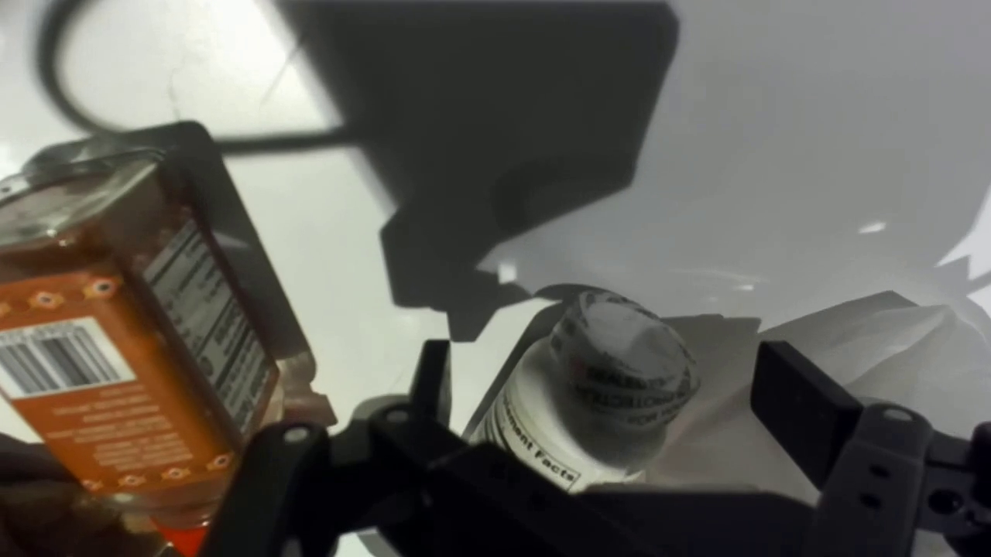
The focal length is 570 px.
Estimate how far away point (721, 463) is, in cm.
20.1
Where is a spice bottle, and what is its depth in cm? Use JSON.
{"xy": [139, 370], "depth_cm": 12.1}
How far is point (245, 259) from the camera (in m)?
0.16
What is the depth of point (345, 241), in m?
0.16
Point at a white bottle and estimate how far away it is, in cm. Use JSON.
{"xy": [604, 380], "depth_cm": 14.1}
